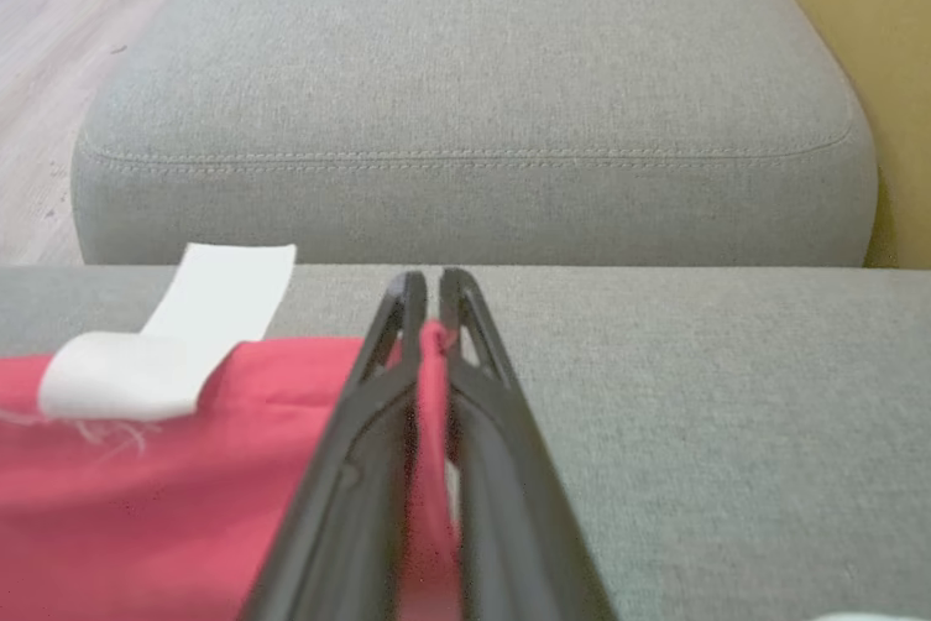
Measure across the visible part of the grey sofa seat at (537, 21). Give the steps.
Actual size ≈ 50.0 cm
Edges: (153, 21), (806, 21)
Apparent size = 806 - 153 = 653 px
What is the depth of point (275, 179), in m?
0.388
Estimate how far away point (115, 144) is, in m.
0.406
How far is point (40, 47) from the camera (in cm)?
125.2
